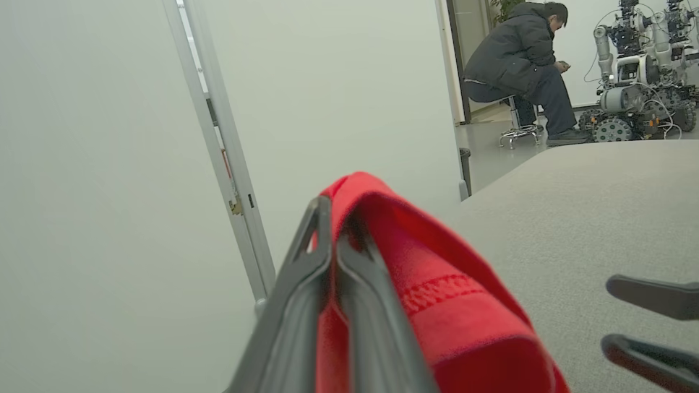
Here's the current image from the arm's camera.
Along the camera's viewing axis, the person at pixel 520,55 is 255.2 cm out.
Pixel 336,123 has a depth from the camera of 104.9 cm.
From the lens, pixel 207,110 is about 78.4 cm away.
